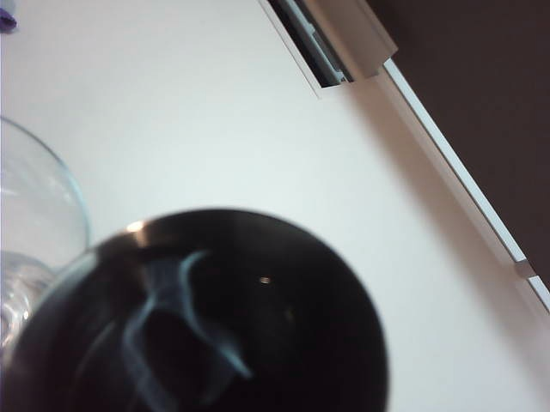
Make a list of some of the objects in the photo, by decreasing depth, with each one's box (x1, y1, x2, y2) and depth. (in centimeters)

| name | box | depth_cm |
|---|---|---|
| purple object | [0, 9, 17, 33] | 30.9 |
| clear glass | [0, 118, 89, 352] | 26.9 |

